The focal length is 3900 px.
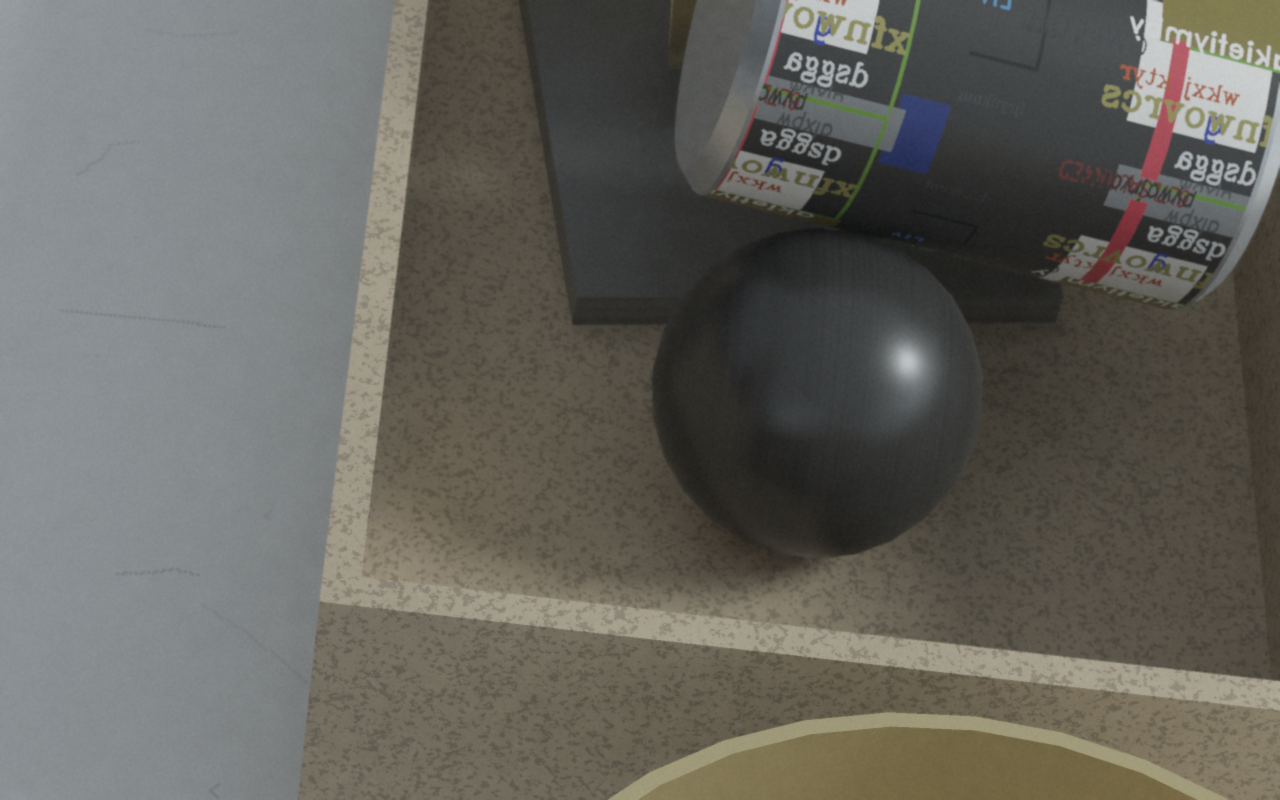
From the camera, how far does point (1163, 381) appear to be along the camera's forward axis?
2.791 ft

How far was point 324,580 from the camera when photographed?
686mm

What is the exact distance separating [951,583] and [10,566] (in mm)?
191

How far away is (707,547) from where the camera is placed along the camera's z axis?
31.51 inches

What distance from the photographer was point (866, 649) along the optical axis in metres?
0.69

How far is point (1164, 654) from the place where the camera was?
2.613 feet

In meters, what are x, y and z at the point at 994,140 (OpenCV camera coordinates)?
(0.069, -0.050, 0.759)

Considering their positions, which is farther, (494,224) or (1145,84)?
(494,224)

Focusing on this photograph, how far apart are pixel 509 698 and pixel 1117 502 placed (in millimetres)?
178

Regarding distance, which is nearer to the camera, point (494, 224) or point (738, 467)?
point (738, 467)

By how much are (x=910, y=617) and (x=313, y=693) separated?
0.15 metres

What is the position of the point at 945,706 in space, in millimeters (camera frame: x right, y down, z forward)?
(55, 55, 697)

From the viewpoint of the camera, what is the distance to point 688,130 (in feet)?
2.59

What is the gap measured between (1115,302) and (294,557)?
0.653 feet

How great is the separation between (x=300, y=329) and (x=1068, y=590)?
17.2cm

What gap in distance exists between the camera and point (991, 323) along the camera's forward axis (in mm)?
856

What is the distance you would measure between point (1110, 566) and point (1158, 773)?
15.9cm

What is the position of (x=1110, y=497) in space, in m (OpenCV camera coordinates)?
(0.099, 0.021, 0.825)

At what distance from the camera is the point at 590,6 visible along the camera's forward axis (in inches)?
35.38

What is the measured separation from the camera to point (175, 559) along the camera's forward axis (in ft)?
2.57

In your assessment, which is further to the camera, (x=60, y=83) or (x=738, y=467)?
(x=60, y=83)
